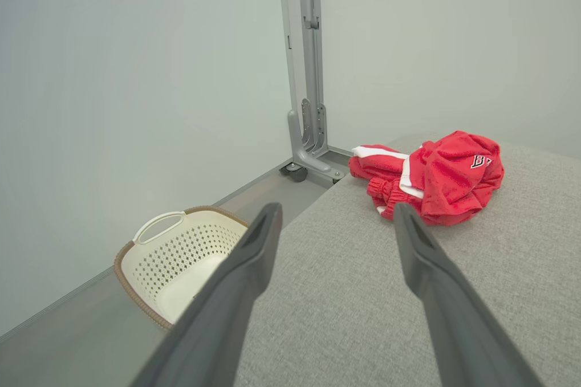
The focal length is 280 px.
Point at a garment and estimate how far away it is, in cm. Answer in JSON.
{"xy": [445, 178], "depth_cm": 26.7}
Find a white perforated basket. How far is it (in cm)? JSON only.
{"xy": [166, 264], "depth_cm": 64.1}
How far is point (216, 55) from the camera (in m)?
0.649
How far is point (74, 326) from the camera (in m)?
0.588
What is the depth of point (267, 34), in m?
0.739
